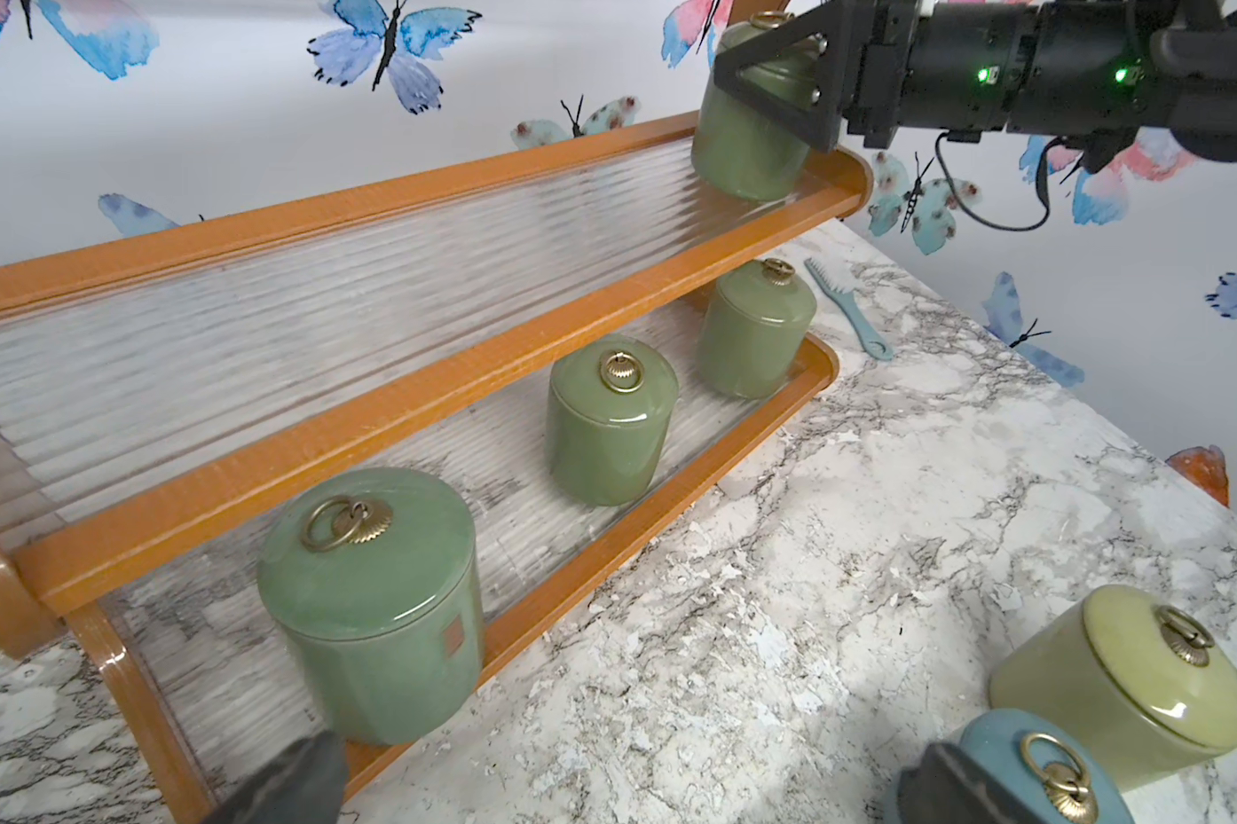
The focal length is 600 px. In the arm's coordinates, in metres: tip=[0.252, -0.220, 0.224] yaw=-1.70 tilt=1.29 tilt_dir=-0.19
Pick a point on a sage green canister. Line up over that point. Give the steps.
Sage green canister: pixel (744, 149)
Where the gripper would land: below the picture
Offset right in the picture: about 0.079 m
Offset up in the picture: about 0.328 m
Picture right, in the arm's axes = (cos(yaw), sin(yaw)) = (cos(-1.70), sin(-1.70)) = (-0.129, -0.992)
Picture up, in the arm's axes = (-sin(yaw), cos(yaw)) = (0.992, -0.129)
Move = offset right * picture right + offset up * picture up = 0.079 * (-0.129, -0.992) + 0.328 * (0.992, -0.129) = (0.315, -0.121) m
New position = tip + move = (0.252, -0.220) + (0.315, -0.121) = (0.567, -0.341) m
Length of the move = sqrt(0.315^2 + (-0.121)^2) = 0.337 m
Lined up to begin with (within 0.02 m)? 0.337 >= 0.02, so no
